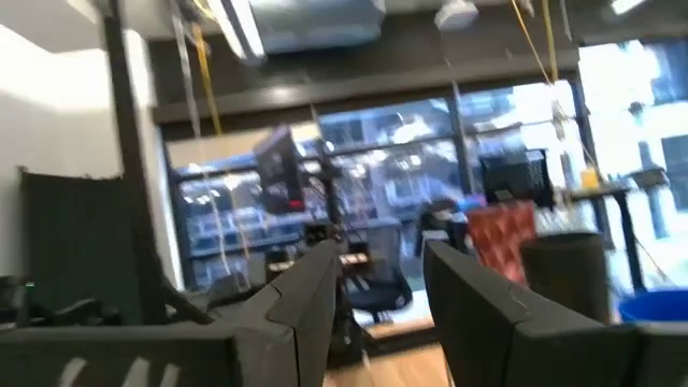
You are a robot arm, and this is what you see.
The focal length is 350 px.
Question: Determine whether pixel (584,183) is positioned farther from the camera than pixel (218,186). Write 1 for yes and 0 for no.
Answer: 0

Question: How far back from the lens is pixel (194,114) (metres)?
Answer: 3.74

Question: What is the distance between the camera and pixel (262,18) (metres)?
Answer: 2.98

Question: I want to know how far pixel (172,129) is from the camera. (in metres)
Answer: 3.77

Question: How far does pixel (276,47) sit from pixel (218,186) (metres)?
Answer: 1.57

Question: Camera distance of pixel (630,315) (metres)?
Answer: 0.26

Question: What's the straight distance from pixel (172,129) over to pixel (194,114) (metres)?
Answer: 0.29

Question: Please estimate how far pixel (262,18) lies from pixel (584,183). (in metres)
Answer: 2.94

